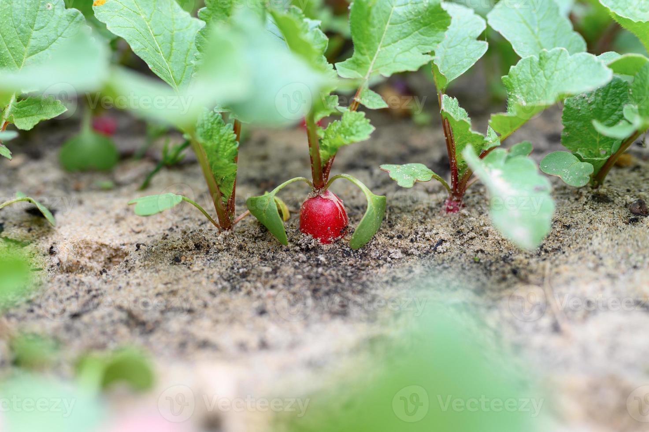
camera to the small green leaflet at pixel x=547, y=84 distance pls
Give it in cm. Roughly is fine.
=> approximately 32 cm
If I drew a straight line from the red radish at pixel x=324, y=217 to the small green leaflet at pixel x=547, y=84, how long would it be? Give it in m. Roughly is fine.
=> approximately 0.12 m
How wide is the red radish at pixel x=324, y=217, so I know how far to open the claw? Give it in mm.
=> approximately 24 mm
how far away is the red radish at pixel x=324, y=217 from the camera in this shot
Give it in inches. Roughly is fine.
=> approximately 13 in
